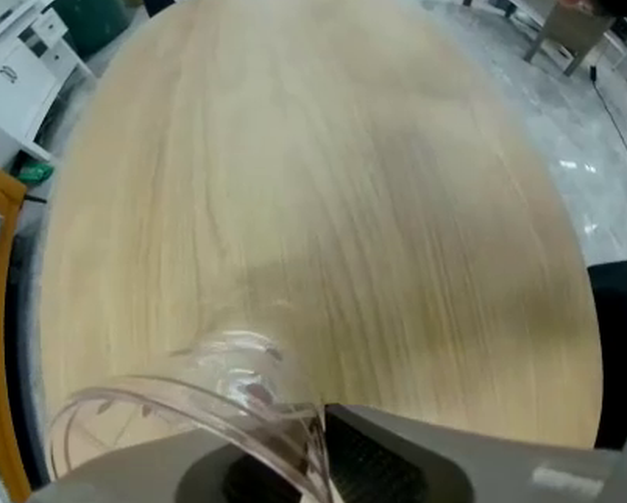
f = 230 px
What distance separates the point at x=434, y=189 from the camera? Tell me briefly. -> It's 61.5 centimetres away.
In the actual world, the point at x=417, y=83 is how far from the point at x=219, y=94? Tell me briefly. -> About 71.3 centimetres.
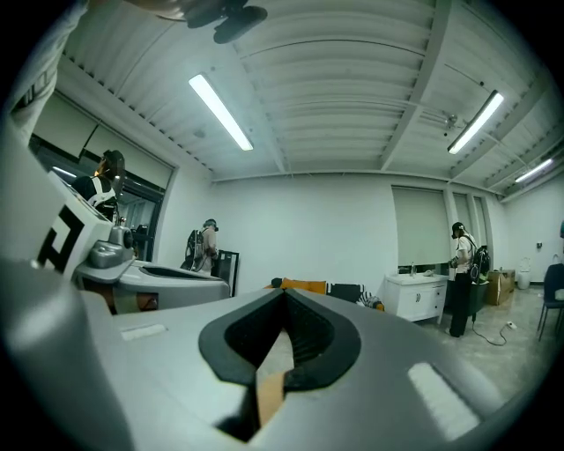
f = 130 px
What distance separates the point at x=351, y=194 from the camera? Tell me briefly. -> It's 206.3 centimetres away.
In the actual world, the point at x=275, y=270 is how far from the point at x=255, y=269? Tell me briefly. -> About 37.0 centimetres.
